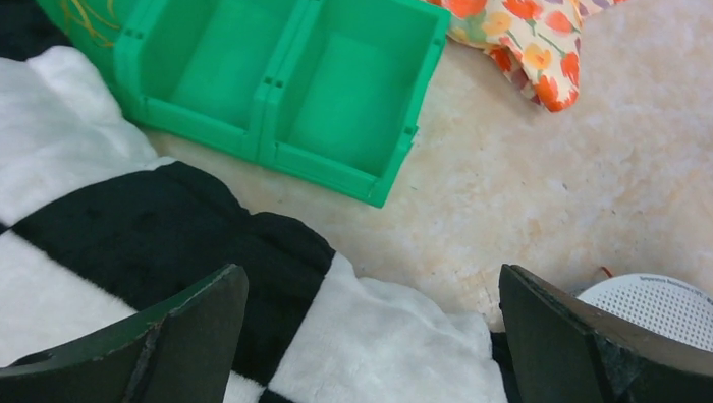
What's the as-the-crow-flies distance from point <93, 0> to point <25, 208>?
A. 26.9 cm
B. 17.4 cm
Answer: A
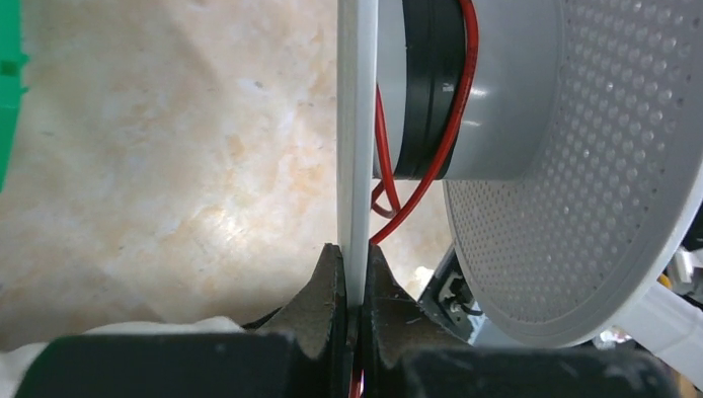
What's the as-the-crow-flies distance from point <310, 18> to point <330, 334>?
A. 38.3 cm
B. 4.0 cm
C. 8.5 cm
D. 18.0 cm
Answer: A
